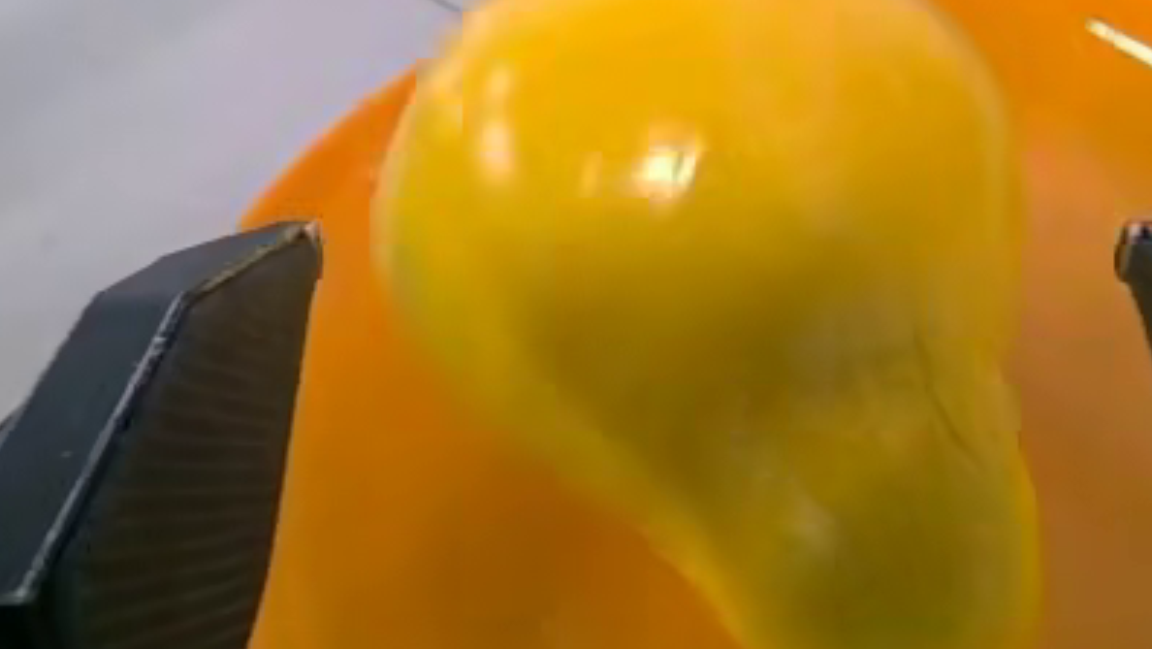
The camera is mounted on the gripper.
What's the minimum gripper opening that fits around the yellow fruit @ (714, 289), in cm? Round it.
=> I'd estimate 8 cm.
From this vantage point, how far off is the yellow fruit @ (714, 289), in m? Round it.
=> I'd say 0.11 m.
